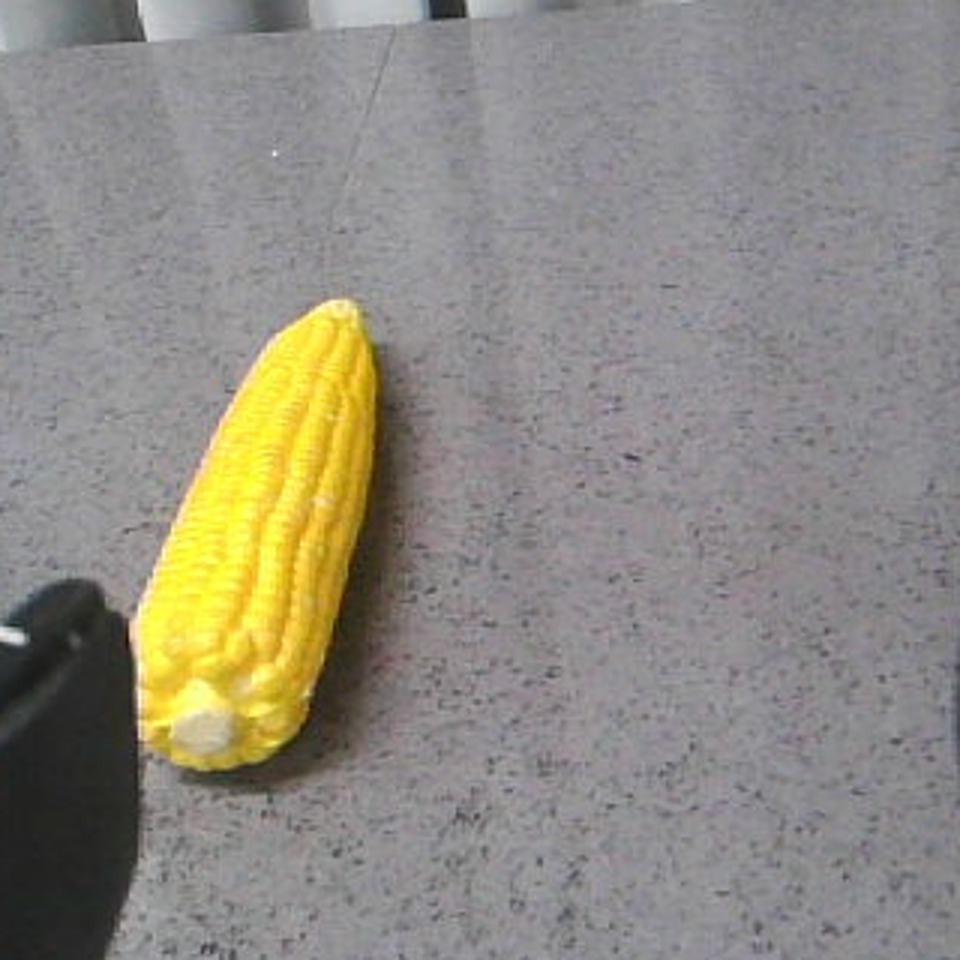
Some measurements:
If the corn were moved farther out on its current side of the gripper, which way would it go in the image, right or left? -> left
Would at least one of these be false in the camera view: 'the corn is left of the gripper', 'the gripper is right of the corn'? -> no
